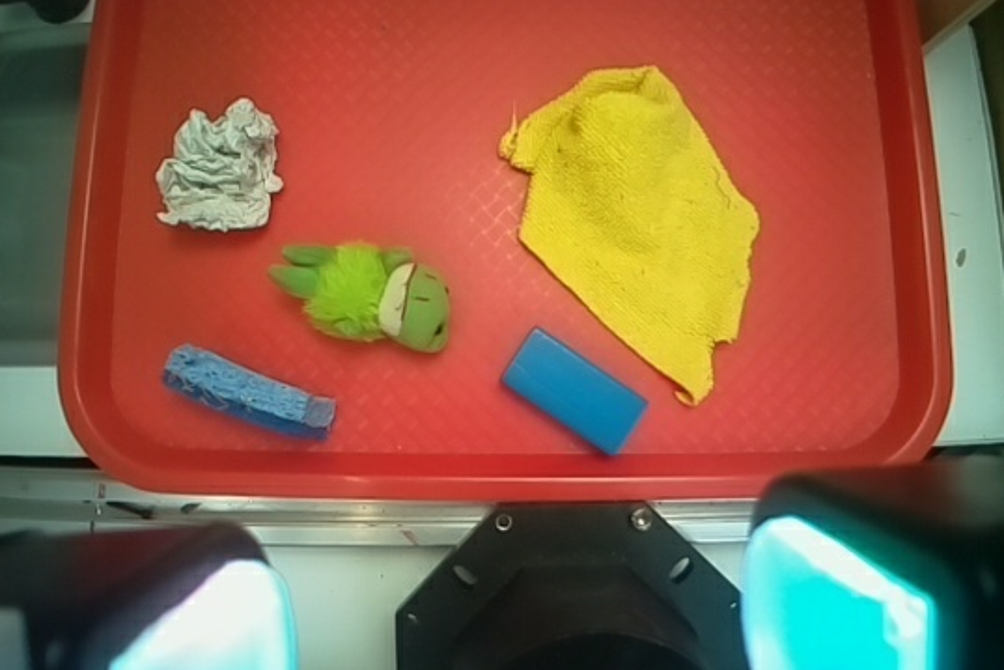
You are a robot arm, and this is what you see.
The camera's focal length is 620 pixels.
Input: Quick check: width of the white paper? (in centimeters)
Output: 5.1 cm
